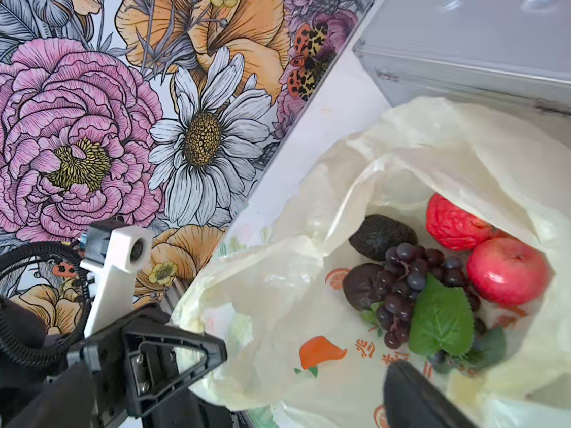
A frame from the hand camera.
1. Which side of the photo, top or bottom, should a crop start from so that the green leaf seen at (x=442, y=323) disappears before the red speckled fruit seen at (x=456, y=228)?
bottom
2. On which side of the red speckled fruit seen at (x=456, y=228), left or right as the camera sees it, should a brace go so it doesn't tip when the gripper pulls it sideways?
left
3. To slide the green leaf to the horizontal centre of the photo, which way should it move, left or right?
left
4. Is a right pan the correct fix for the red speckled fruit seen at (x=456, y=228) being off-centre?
yes
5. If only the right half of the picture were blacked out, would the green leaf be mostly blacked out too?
yes
